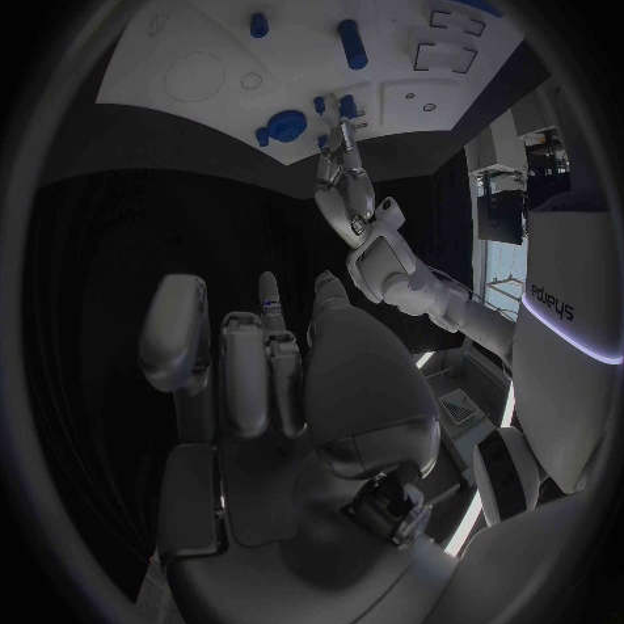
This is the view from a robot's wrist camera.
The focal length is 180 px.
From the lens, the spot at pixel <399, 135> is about 28.1 centimeters away.
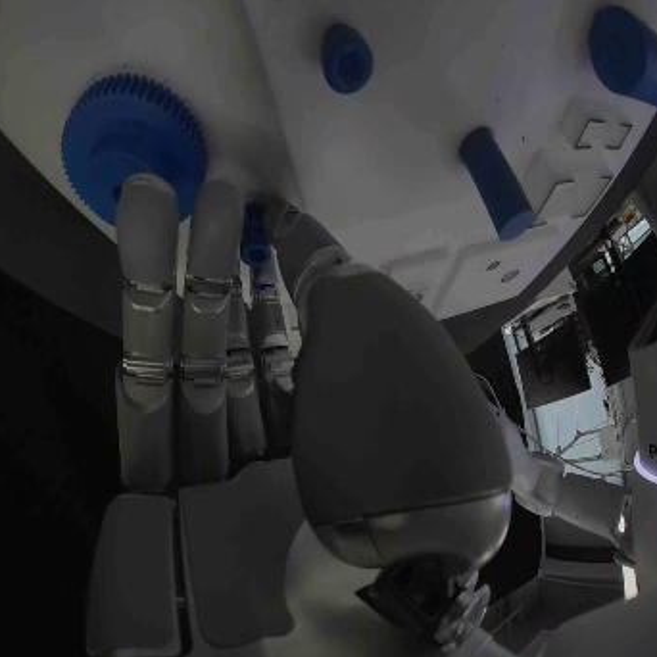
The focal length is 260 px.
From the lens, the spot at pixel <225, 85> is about 7.0 centimeters away.
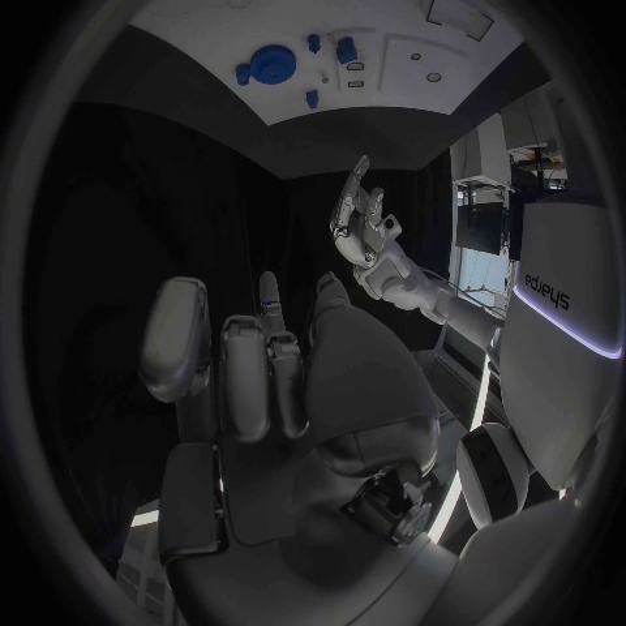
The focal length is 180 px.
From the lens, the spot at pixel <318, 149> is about 44.6 centimeters away.
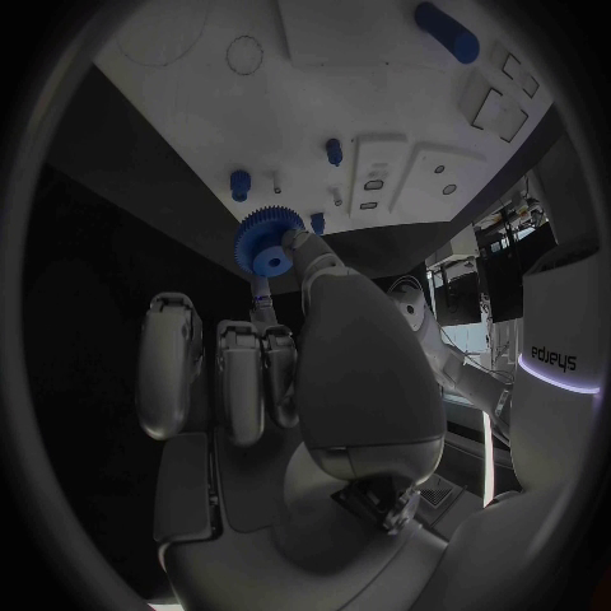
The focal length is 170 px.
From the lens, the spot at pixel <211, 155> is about 12.3 centimeters away.
